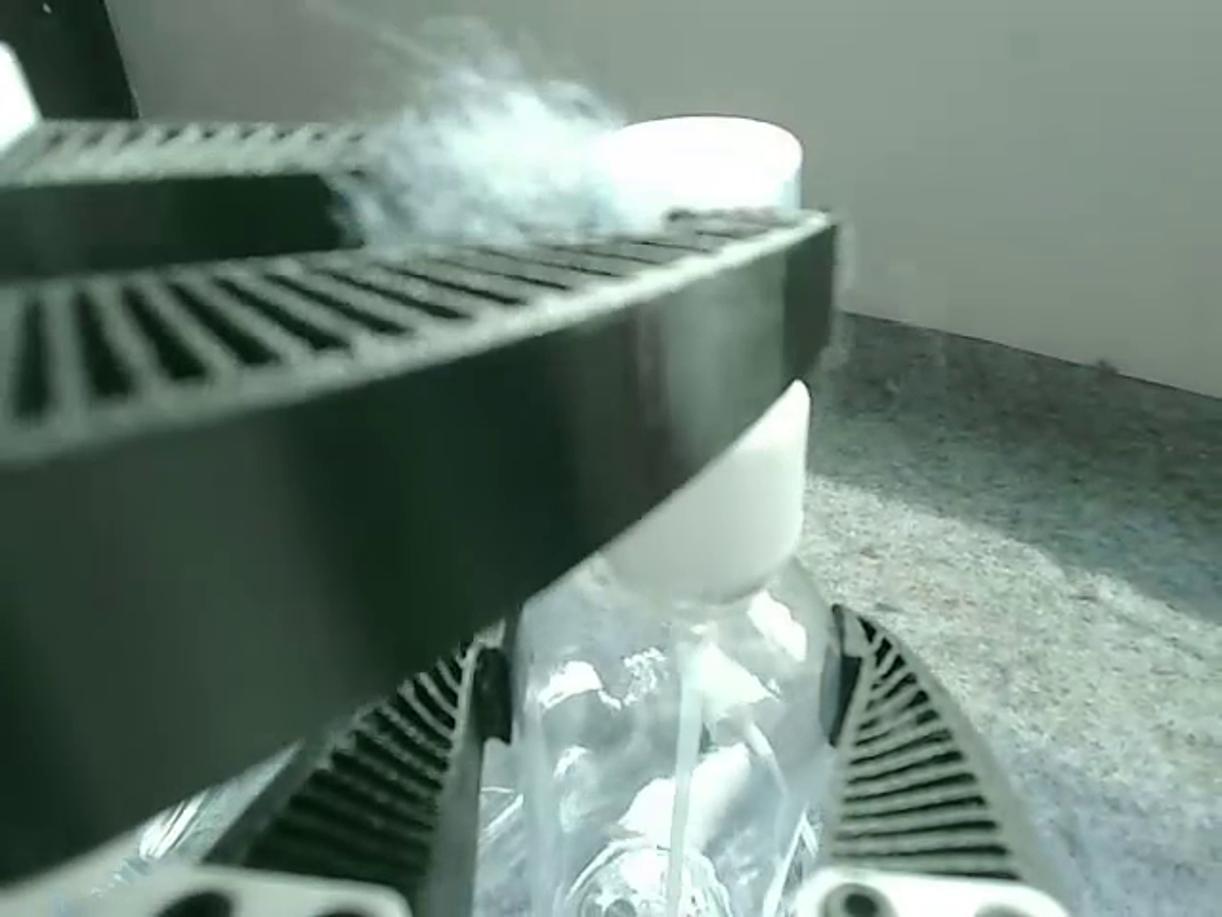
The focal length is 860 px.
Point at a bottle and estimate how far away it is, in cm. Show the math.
Pixel: (676, 660)
Edge pixels: (516, 649), (837, 649)
Apparent span = 837 - 516 = 321 px
Actual span ≈ 4.3 cm
Depth = focal length · actual span / apparent span = 860 · 4.3 / 321 = 11.5 cm
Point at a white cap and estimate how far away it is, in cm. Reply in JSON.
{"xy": [718, 539], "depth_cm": 9.9}
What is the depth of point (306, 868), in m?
0.078
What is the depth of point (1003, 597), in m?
0.297
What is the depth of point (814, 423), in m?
0.384
